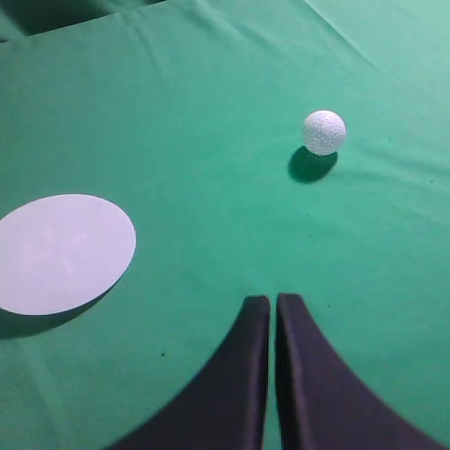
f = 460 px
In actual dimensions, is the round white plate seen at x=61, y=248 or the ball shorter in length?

ball

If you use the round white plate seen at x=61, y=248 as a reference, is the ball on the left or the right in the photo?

right

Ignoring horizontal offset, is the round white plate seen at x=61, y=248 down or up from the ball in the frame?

down

